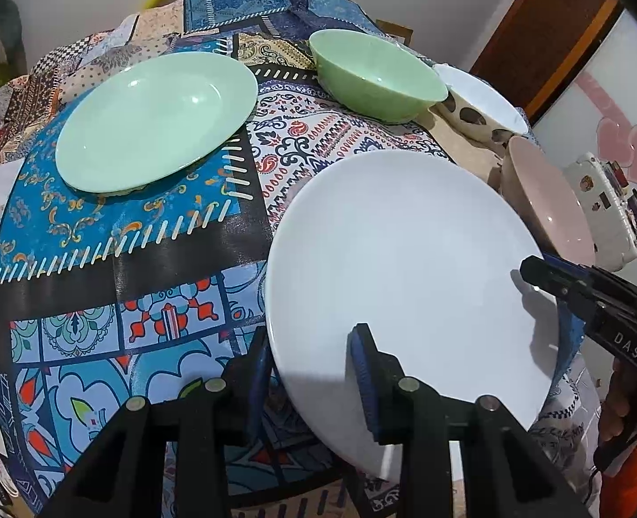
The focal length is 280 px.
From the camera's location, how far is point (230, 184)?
0.15m

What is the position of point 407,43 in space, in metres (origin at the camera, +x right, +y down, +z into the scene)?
(0.494, -1.193, 1.116)

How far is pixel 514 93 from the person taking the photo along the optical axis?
1.32 m

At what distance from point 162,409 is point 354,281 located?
10.3 cm

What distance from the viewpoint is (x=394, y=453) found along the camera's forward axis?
9.2 centimetres

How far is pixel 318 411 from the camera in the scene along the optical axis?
95 millimetres

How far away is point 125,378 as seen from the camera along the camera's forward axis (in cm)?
10.8

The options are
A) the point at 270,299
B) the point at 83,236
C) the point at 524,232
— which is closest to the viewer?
the point at 270,299

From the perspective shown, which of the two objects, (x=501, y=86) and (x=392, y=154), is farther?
(x=501, y=86)

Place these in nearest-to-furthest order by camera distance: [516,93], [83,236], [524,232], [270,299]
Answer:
[270,299] → [83,236] → [524,232] → [516,93]

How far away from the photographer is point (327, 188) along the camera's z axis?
14.0cm

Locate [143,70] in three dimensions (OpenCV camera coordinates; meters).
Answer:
(-0.178, -0.195, 0.188)

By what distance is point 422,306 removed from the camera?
142 millimetres

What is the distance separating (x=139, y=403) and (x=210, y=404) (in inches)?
0.93

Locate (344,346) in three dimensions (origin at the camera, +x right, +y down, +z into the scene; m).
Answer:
(0.012, 0.039, 0.118)

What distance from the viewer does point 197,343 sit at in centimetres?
12.3

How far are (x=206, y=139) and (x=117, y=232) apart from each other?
3.43 inches

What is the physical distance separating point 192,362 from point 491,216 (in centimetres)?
20.9

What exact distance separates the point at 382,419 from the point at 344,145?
0.17 m

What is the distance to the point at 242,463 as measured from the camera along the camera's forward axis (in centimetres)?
9.8

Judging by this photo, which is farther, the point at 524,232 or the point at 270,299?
the point at 524,232

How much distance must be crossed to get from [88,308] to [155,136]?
133 millimetres
